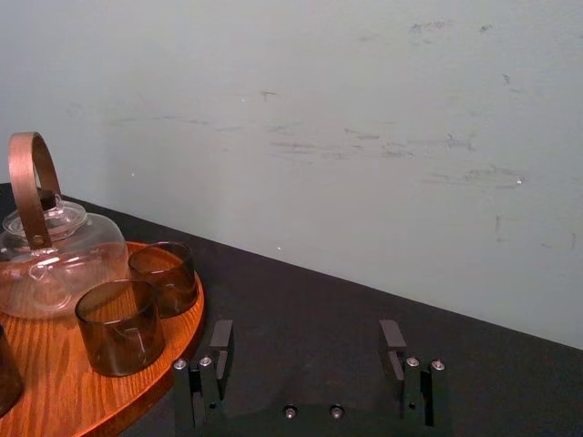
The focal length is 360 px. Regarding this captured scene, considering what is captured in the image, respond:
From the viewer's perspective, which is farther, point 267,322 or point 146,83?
point 146,83

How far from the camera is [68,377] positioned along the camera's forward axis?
0.31 m

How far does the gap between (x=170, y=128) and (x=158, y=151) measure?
49mm

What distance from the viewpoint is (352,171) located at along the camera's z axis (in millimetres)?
412

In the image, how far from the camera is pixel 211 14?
1.416 ft

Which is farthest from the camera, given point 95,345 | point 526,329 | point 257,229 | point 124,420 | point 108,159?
point 108,159

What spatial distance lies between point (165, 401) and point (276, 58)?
1.197 ft

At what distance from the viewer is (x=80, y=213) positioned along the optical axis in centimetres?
40.2

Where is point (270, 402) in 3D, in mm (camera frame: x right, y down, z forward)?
(-19, 145, 288)

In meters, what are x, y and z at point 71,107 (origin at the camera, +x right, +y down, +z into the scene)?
(-0.395, -0.207, 0.632)

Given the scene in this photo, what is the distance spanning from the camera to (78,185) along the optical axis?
70.3 centimetres

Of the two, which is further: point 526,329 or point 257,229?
point 257,229

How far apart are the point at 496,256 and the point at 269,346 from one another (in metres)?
0.25

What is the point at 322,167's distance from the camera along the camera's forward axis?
0.43m

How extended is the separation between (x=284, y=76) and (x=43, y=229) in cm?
29.7

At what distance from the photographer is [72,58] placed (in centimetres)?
58.6

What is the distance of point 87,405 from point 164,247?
17.4cm

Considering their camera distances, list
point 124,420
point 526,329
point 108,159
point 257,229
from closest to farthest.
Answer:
point 124,420
point 526,329
point 257,229
point 108,159

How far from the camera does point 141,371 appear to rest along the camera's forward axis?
312 millimetres

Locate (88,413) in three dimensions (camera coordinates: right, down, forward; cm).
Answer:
(-15.8, 14.7, 27.4)

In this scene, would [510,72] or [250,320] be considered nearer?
[510,72]

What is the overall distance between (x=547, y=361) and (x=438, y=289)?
0.12 metres

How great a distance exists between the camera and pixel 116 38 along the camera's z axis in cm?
52.3
